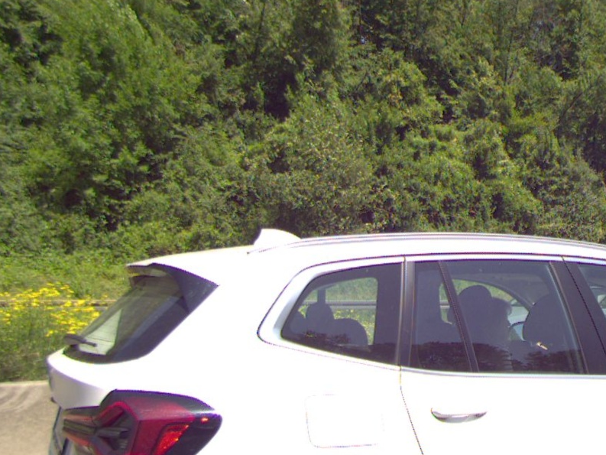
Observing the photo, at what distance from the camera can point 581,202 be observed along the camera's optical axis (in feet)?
130

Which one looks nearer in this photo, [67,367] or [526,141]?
[67,367]

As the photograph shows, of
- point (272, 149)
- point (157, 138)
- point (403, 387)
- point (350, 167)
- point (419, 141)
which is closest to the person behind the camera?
point (403, 387)

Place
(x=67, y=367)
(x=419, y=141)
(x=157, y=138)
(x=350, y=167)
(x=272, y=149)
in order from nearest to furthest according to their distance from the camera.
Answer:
(x=67, y=367)
(x=272, y=149)
(x=350, y=167)
(x=157, y=138)
(x=419, y=141)

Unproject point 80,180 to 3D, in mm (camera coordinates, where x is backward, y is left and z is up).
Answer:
(-32178, 8504, 1697)

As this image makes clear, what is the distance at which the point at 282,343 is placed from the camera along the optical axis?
3.42 metres

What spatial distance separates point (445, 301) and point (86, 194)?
2955cm

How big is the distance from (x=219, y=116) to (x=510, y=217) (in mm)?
16112

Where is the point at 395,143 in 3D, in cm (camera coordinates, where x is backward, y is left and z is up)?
(-3956, -488, 423)

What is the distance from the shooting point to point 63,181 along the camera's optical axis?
31883 mm

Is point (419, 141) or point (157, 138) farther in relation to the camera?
point (419, 141)

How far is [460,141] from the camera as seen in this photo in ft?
142

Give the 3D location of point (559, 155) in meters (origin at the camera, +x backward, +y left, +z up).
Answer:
(-41.99, -14.76, 4.08)

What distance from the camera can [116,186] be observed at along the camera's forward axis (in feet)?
117

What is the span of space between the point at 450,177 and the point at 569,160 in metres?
8.80

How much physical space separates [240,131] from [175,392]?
37625 mm

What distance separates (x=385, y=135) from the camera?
3912 centimetres

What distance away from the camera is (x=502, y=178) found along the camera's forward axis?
40.1 m

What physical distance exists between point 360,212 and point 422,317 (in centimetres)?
3419

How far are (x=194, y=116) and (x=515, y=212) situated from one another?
56.7 feet

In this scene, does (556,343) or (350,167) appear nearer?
(556,343)

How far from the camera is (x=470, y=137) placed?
4121 centimetres

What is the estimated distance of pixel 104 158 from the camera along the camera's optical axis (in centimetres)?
3236
